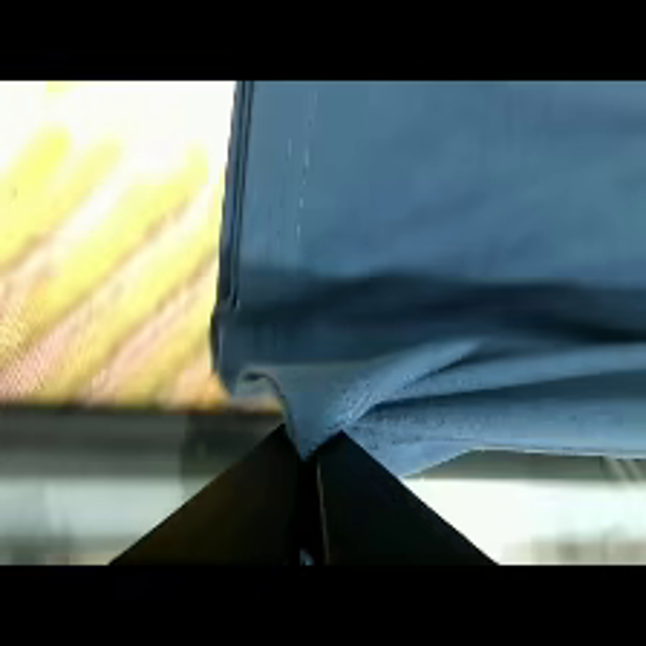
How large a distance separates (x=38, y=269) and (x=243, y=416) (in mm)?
108

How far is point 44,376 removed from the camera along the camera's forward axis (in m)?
0.281

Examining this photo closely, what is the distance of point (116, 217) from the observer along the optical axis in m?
0.247

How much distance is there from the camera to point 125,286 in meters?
0.265

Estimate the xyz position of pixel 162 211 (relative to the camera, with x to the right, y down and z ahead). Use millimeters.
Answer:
(-49, -44, 247)

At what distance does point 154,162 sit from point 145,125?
0.043 ft

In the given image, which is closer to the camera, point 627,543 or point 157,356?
point 157,356

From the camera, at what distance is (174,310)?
27.3 centimetres

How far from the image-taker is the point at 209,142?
232mm

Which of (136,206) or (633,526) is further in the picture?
(633,526)

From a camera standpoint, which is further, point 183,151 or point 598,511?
point 598,511

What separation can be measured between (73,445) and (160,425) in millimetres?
39

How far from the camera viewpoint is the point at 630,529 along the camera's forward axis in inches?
15.11

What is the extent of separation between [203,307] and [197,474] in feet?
0.303

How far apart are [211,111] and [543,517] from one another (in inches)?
10.80

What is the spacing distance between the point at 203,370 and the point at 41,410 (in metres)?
0.070

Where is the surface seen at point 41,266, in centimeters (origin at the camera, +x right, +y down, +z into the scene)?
(-9.4, -2.5, 25.2)

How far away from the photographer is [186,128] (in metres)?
0.229

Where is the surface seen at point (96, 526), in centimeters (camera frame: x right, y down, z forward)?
(-9.9, 9.3, 33.5)

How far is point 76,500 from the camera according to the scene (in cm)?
32.4

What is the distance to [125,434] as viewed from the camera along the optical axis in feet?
1.000
